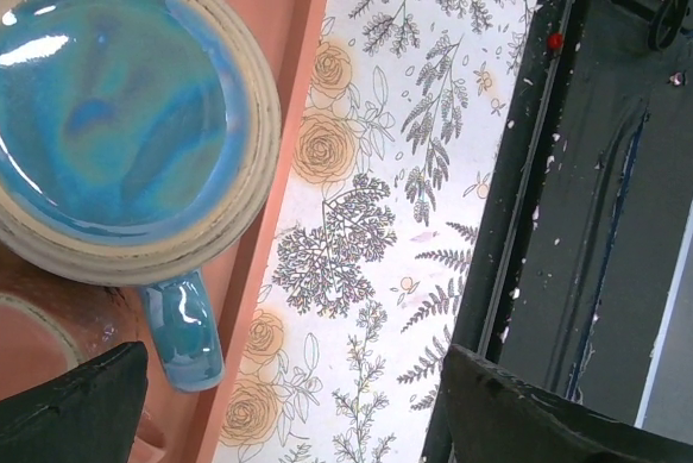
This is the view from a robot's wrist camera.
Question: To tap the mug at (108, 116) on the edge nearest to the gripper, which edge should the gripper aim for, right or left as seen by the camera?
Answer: right

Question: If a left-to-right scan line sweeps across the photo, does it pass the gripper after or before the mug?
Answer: after

